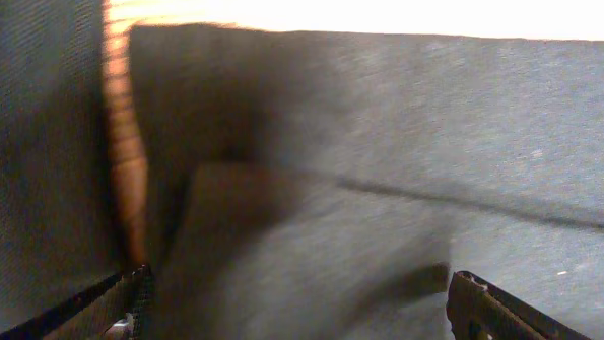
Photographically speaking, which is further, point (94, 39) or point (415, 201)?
point (415, 201)

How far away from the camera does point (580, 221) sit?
0.383 ft

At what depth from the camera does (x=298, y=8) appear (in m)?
0.093

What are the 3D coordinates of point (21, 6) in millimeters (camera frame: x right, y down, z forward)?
(-72, -42, 84)

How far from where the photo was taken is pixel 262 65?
9.4 centimetres

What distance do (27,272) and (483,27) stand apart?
15.4 cm

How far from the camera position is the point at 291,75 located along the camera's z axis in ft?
0.313

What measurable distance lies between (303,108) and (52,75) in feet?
0.224

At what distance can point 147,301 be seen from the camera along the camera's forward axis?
0.305 feet

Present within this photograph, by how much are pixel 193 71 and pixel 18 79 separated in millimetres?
45

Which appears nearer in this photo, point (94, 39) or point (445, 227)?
point (94, 39)

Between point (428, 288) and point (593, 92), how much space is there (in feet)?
0.282

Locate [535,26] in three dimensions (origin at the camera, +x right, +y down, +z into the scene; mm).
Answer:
(74, -45, 102)

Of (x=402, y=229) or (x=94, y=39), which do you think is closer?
(x=94, y=39)

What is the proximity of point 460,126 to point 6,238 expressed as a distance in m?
0.139

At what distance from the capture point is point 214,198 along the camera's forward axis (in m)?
0.099

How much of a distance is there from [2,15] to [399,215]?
0.406 feet

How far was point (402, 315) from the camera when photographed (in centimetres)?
11.4

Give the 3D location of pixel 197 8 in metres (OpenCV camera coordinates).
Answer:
(-0.029, -0.044, 0.089)

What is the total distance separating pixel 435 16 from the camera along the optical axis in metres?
0.098

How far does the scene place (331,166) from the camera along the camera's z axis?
0.102 meters
